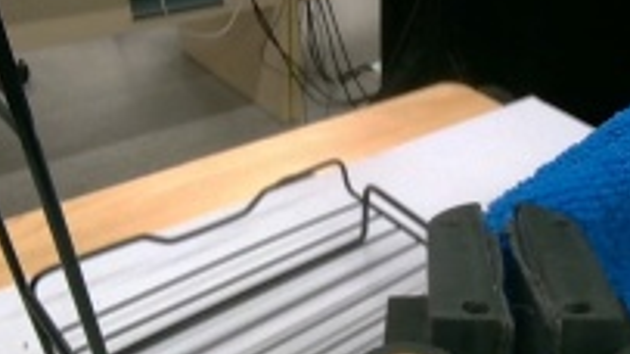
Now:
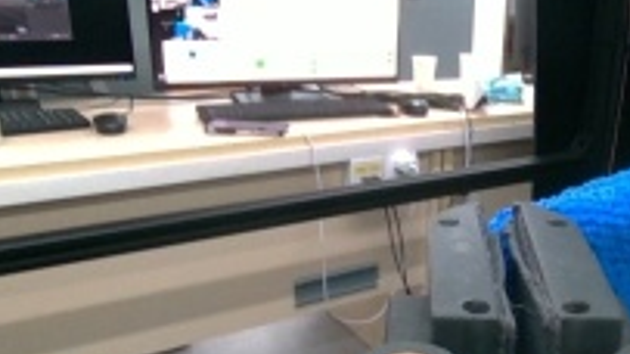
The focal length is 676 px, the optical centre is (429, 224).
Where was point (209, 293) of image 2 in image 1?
out of view
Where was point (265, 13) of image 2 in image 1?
out of view
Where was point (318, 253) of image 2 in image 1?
out of view
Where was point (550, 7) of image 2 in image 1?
out of view
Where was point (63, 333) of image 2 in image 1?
out of view
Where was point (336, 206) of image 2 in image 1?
out of view
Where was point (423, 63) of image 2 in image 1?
out of view
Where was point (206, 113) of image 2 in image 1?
out of view
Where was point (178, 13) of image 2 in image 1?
out of view
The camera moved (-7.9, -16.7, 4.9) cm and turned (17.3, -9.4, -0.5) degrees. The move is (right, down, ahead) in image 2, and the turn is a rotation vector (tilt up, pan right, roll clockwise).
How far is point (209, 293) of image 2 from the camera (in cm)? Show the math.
Same point in image 1: out of view, so can't triangulate
Depth ≈ 137.4 cm
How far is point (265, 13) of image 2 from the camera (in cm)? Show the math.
Same point in image 1: out of view, so can't triangulate
Depth ≈ 159.8 cm
